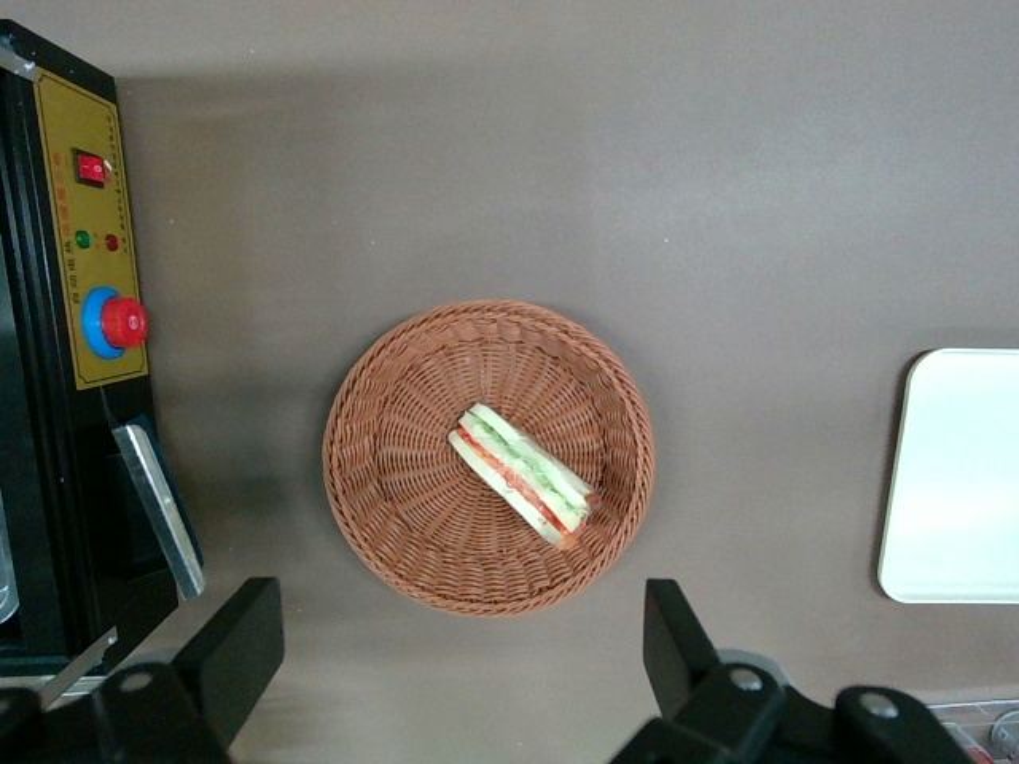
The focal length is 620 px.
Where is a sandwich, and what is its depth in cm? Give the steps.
Pixel: (523, 475)
Endpoints: (500, 496), (541, 449)
Size in pixels = √((541 − 500)² + (496 − 449)²) = 62 px
Actual size ≈ 5.2 cm
Distance from the camera = focal length × actual size ÷ size in pixels = 620 × 5.2 ÷ 62 = 52.0 cm
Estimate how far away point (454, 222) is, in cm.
55.7
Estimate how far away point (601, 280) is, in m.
0.570
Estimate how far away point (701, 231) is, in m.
0.563
